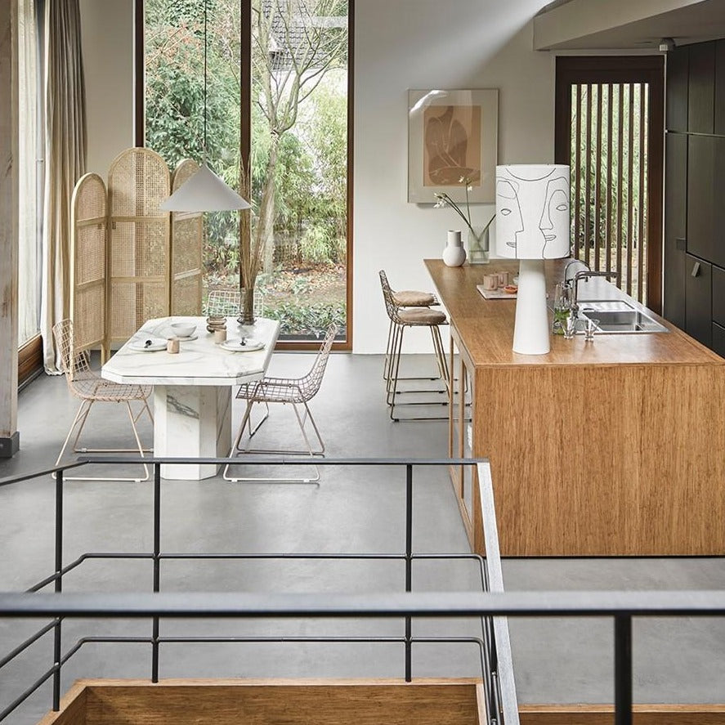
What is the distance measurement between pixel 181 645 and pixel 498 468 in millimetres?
1620

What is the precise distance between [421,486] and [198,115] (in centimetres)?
516

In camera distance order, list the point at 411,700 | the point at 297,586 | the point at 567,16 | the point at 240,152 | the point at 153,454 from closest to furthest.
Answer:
1. the point at 411,700
2. the point at 297,586
3. the point at 153,454
4. the point at 567,16
5. the point at 240,152

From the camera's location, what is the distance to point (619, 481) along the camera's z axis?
5.31 metres

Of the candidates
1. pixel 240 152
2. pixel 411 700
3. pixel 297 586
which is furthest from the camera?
pixel 240 152

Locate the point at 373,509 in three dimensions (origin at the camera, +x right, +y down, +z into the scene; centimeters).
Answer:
(5, 76, 616)

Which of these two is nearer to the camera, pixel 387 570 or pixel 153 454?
pixel 387 570

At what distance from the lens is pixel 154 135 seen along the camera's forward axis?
10.5 m

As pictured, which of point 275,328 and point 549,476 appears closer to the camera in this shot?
point 549,476

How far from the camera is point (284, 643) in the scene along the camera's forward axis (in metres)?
4.49

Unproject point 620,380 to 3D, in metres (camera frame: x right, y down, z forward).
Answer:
(1.13, 0.08, 5.23)

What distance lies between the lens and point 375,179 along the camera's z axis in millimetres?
10414

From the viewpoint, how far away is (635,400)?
5.25m

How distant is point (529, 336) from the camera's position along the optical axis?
5.41m

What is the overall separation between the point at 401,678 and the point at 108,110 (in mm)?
7333

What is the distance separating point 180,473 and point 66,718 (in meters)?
2.83

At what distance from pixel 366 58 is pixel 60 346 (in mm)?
4511

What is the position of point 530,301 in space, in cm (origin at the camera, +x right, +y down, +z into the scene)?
(75, -27, 537)

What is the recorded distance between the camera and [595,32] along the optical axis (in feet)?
26.6

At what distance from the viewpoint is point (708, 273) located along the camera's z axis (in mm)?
8383

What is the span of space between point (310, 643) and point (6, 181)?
364 cm

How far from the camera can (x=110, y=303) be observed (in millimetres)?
9391

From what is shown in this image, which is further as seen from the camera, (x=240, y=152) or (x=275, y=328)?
(x=240, y=152)
